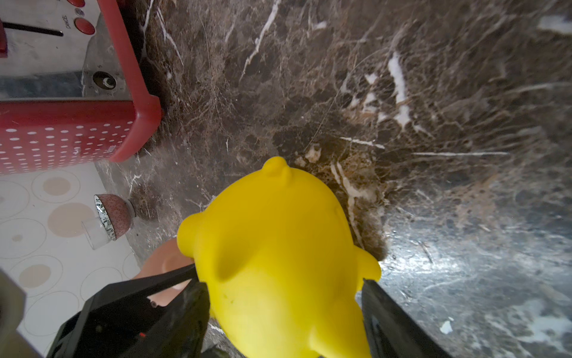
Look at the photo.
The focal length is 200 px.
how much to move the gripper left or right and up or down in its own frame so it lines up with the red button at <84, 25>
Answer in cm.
22.6 cm to the left; 13.0 cm up
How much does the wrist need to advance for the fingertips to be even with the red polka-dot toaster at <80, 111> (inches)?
about 6.2 in
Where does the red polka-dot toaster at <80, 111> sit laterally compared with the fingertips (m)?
0.223 m to the left
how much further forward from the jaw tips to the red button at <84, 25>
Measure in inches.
about 8.1 in
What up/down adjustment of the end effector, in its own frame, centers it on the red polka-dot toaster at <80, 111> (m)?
0.052 m up
